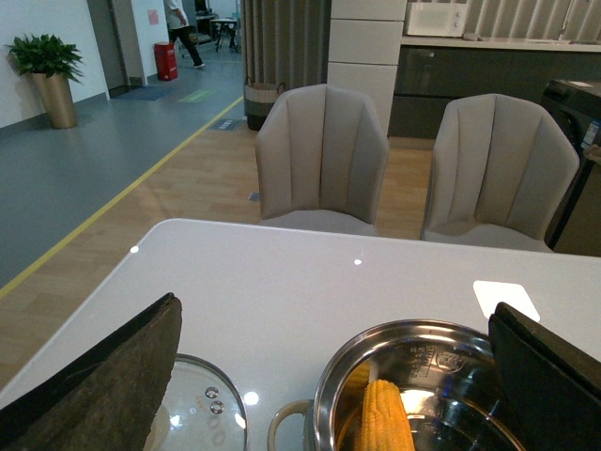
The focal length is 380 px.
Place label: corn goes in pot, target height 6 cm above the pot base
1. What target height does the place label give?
6 cm above the pot base
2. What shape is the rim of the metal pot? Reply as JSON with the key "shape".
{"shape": "round"}
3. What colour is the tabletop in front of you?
The tabletop is white.
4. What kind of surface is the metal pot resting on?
A white tabletop
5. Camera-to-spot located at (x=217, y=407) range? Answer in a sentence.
It's roughly 46.2cm from the lens.
